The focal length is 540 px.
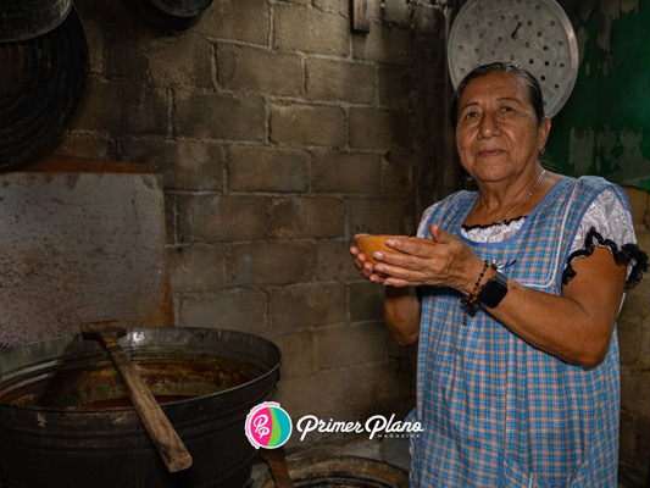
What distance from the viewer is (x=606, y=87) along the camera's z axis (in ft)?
8.55

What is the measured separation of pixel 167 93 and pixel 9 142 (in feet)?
2.37

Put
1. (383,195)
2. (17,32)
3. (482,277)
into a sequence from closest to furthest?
(482,277)
(17,32)
(383,195)

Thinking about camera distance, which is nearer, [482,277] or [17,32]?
[482,277]

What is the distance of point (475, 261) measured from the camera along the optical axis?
49.6 inches

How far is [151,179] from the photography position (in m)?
2.50

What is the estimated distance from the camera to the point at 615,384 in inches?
59.4

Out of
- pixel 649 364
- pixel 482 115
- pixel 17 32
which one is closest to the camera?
pixel 482 115

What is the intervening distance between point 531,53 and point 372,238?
153 centimetres

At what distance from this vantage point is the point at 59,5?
199cm

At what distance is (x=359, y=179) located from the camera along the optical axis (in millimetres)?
3106

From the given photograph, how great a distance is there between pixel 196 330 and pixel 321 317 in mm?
1224

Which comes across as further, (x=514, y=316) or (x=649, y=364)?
(x=649, y=364)

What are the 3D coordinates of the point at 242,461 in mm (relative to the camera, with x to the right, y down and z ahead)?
(-246, 648, 1599)

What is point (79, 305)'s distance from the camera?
92.8 inches

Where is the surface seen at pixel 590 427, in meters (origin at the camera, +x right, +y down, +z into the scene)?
(0.73, 0.50, 1.46)

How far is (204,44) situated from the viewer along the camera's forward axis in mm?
2611

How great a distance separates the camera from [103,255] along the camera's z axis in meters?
2.40

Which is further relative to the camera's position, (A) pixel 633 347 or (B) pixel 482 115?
(A) pixel 633 347

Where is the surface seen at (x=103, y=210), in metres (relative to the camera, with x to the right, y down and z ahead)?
(-0.98, -0.15, 2.39)

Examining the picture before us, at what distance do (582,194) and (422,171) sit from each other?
1.88 meters

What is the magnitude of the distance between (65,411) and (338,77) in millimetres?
2272

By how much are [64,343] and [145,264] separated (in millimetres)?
695
